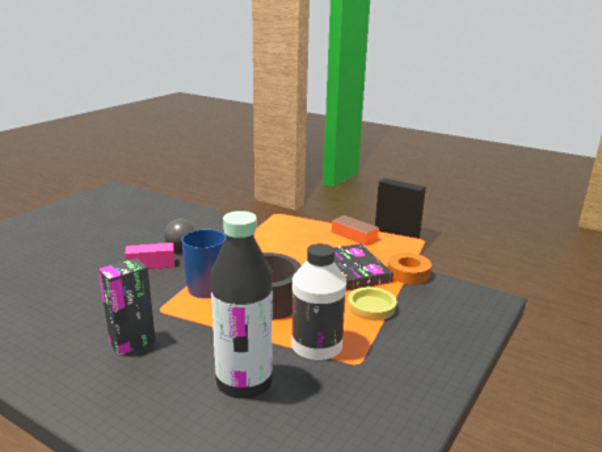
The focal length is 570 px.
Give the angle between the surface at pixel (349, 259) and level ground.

0°.

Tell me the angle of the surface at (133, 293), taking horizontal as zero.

90°.

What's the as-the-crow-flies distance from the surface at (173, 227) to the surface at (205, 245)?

10cm.

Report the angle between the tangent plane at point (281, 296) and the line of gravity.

0°.

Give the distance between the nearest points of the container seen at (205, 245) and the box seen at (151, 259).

6cm.

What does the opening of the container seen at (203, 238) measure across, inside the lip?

5cm.

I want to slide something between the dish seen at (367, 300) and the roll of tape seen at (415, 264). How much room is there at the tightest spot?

5cm.

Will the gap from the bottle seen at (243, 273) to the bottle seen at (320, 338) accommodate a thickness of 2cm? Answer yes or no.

Yes.

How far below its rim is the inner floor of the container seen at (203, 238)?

7cm.

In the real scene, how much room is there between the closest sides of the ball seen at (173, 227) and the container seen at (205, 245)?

8cm.

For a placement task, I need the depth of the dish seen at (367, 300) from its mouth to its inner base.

1cm.

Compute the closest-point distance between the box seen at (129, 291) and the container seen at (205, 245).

9cm.

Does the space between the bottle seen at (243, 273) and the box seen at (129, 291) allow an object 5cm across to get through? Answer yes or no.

Yes.

